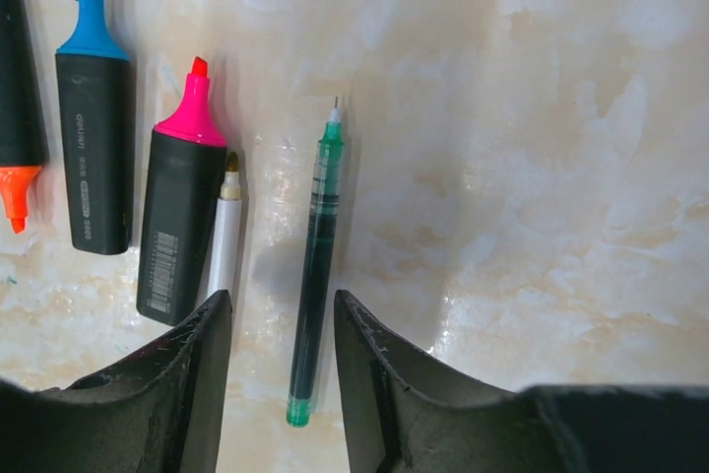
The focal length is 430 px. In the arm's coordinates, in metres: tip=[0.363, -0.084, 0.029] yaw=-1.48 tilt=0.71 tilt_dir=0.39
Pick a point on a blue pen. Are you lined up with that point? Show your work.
Blue pen: pixel (96, 84)
Spot straight below the gripper: (293, 285)
Gap right in the picture ≈ -0.068 m
Gap up in the picture ≈ 0.073 m
Picture right, in the arm's axes = (cos(yaw), sin(yaw)) = (cos(-1.48), sin(-1.48)) = (0.091, -0.996)
Picture up, in the arm's axes = (-sin(yaw), cos(yaw)) = (0.996, 0.091)
Move = gap right × picture right + gap up × picture up = -0.068 × (0.091, -0.996) + 0.073 × (0.996, 0.091) = (0.067, 0.074) m
New position = tip + move = (0.363, -0.084) + (0.067, 0.074) = (0.430, -0.010) m
Distance to move = √(0.067² + 0.074²) = 0.100 m
Lined up (within 0.02 m)? 0.100 ≥ 0.02, so no
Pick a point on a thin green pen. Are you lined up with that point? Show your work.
Thin green pen: pixel (330, 145)
Spot straight below the gripper: (293, 285)
Gap right in the picture ≈ 0.015 m
Gap up in the picture ≈ 0.053 m
Picture right, in the arm's axes = (cos(yaw), sin(yaw)) = (cos(-1.48), sin(-1.48)) = (0.091, -0.996)
Picture up, in the arm's axes = (-sin(yaw), cos(yaw)) = (0.996, 0.091)
Move = gap right × picture right + gap up × picture up = 0.015 × (0.091, -0.996) + 0.053 × (0.996, 0.091) = (0.054, -0.010) m
New position = tip + move = (0.363, -0.084) + (0.054, -0.010) = (0.417, -0.094) m
Distance to move = √(0.054² + (-0.010)²) = 0.055 m
Lined up (within 0.02 m)? 0.055 ≥ 0.02, so no
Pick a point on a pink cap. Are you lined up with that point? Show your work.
Pink cap: pixel (191, 127)
Spot straight below the gripper: (293, 285)
Gap right in the picture ≈ -0.032 m
Gap up in the picture ≈ 0.058 m
Picture right, in the arm's axes = (cos(yaw), sin(yaw)) = (cos(-1.48), sin(-1.48)) = (0.091, -0.996)
Picture up, in the arm's axes = (-sin(yaw), cos(yaw)) = (0.996, 0.091)
Move = gap right × picture right + gap up × picture up = -0.032 × (0.091, -0.996) + 0.058 × (0.996, 0.091) = (0.055, 0.037) m
New position = tip + move = (0.363, -0.084) + (0.055, 0.037) = (0.418, -0.047) m
Distance to move = √(0.055² + 0.037²) = 0.066 m
Lined up (within 0.02 m)? 0.066 ≥ 0.02, so no
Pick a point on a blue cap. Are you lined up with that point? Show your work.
Blue cap: pixel (90, 41)
Spot straight below the gripper: (293, 285)
Gap right in the picture ≈ -0.069 m
Gap up in the picture ≈ 0.088 m
Picture right, in the arm's axes = (cos(yaw), sin(yaw)) = (cos(-1.48), sin(-1.48)) = (0.091, -0.996)
Picture up, in the arm's axes = (-sin(yaw), cos(yaw)) = (0.996, 0.091)
Move = gap right × picture right + gap up × picture up = -0.069 × (0.091, -0.996) + 0.088 × (0.996, 0.091) = (0.081, 0.077) m
New position = tip + move = (0.363, -0.084) + (0.081, 0.077) = (0.444, -0.007) m
Distance to move = √(0.081² + 0.077²) = 0.112 m
Lined up (within 0.02 m)? 0.112 ≥ 0.02, so no
